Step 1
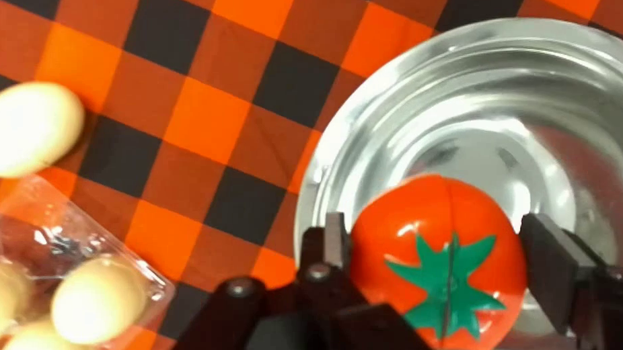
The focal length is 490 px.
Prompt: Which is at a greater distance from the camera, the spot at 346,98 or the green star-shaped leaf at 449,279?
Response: the spot at 346,98

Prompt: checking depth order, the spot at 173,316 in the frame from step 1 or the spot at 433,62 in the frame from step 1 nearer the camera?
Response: the spot at 433,62 in the frame from step 1

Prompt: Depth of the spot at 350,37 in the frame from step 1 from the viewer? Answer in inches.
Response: about 11.3 inches

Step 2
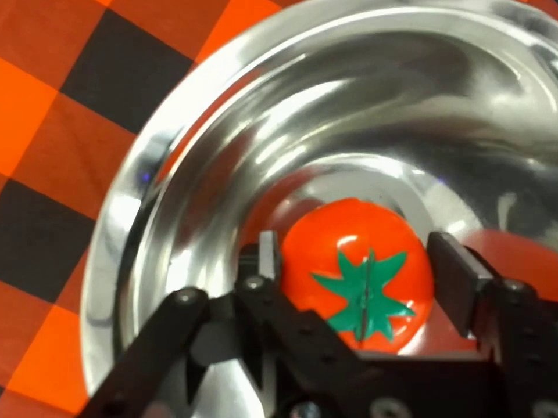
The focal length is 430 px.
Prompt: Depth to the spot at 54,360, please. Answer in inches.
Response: about 7.2 inches

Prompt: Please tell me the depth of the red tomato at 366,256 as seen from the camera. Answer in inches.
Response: about 5.7 inches

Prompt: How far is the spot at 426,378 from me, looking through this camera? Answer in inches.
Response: about 3.6 inches

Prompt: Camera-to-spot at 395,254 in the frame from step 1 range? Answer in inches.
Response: about 5.8 inches

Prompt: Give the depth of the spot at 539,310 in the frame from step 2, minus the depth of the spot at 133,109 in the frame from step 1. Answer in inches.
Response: -7.7 inches

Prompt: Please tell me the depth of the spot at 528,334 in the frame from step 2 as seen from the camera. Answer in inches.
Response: about 3.8 inches

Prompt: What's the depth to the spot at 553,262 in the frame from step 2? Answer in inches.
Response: about 6.9 inches

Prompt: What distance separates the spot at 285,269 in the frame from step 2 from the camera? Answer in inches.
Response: about 6.1 inches

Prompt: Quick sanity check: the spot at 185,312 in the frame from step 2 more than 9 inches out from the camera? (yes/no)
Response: no

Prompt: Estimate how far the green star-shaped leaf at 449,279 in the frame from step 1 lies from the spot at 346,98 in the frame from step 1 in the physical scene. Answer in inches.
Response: about 6.6 inches

